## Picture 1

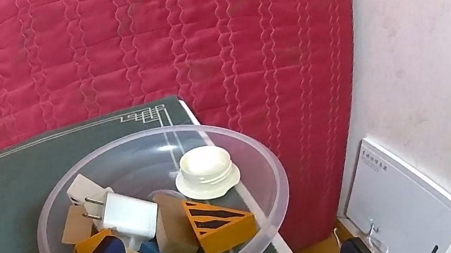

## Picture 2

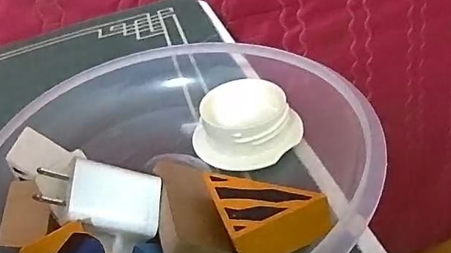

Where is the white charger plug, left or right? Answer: left
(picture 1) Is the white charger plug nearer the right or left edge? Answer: left
